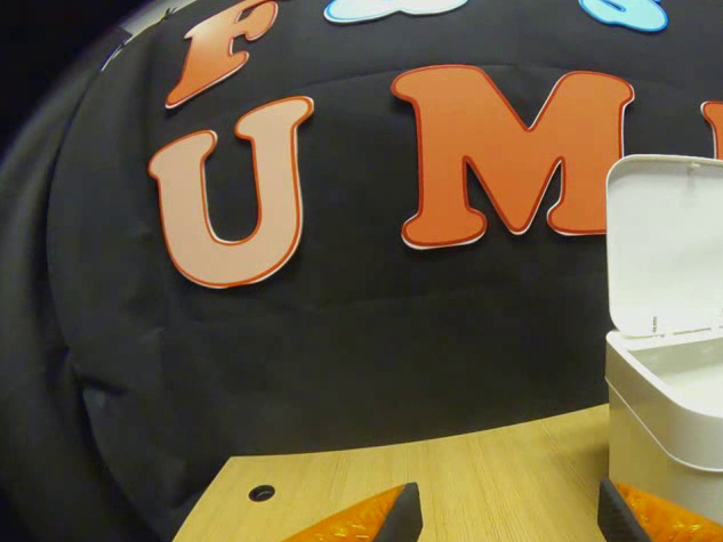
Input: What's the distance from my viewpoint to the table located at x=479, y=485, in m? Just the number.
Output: 0.430
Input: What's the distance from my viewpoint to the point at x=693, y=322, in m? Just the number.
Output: 0.245
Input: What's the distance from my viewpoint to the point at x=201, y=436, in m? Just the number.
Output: 0.637
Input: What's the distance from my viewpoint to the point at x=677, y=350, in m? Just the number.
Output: 0.235
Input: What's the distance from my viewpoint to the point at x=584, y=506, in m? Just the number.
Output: 0.314
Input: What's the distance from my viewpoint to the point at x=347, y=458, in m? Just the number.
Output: 0.593
